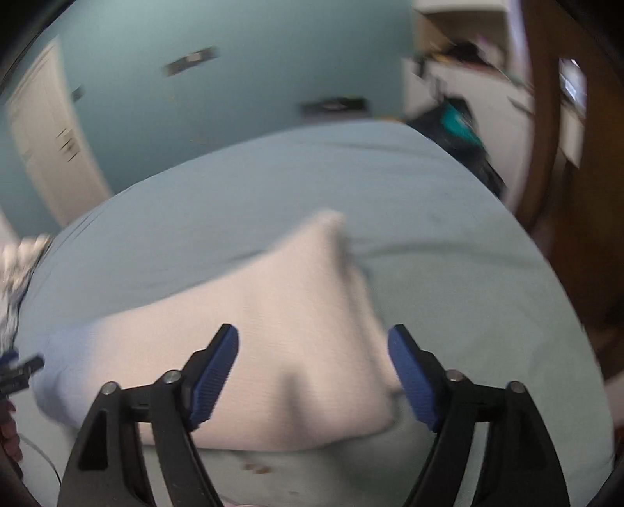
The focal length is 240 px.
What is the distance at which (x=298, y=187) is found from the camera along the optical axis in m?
0.408

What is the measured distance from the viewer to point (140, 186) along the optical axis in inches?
23.46

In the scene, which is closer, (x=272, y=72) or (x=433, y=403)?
(x=433, y=403)

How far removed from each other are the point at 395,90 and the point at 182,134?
1472mm

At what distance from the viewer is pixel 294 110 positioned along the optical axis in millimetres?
1306

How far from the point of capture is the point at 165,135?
123.3cm

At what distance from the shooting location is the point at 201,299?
25.0cm

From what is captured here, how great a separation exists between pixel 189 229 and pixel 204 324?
20.4 centimetres

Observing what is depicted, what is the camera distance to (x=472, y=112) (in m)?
0.774

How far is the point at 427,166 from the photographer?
0.426 meters

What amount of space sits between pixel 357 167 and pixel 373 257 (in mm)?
239

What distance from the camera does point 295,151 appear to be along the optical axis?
0.517m

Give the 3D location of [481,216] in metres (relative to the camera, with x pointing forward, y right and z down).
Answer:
(0.315, 0.269, -0.080)

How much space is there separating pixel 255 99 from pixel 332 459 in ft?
5.418

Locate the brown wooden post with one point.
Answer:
[546,117]

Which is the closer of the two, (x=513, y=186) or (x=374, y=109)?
(x=513, y=186)

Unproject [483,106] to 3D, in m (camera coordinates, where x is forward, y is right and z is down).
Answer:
(0.687, 0.754, -0.710)

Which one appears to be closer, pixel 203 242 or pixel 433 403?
pixel 433 403
